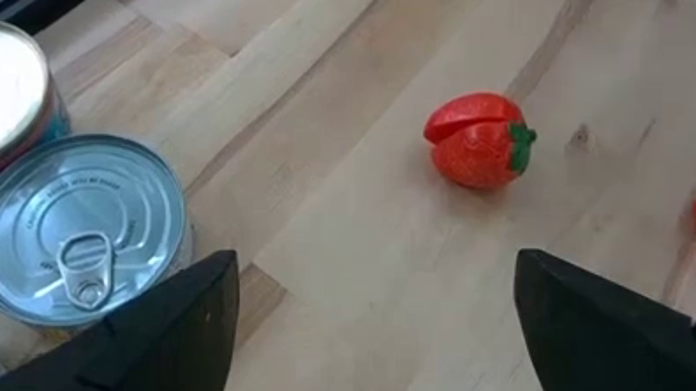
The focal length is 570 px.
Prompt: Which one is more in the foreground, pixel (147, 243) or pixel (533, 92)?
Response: pixel (147, 243)

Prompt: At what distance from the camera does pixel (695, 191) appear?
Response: 30.1 centimetres

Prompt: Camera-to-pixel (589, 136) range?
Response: 31.2 centimetres

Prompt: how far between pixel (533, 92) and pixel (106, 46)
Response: 24.2 centimetres

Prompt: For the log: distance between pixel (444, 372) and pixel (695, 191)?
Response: 16.9 centimetres

